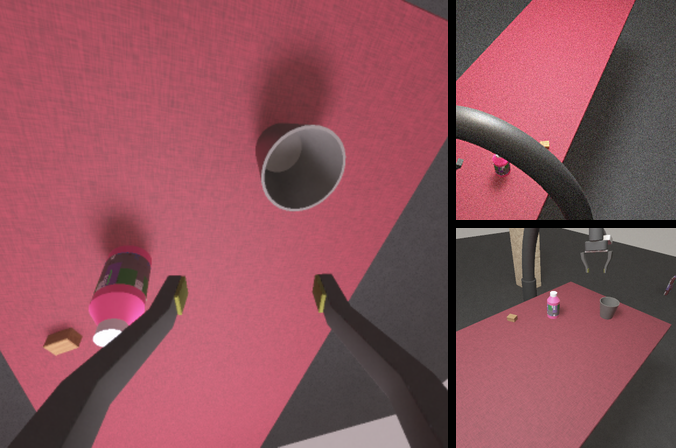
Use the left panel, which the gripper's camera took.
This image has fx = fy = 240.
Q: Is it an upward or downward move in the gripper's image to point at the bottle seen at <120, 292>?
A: Down.
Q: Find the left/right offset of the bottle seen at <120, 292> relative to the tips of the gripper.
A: 145 mm to the left.
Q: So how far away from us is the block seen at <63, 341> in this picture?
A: 369 mm.
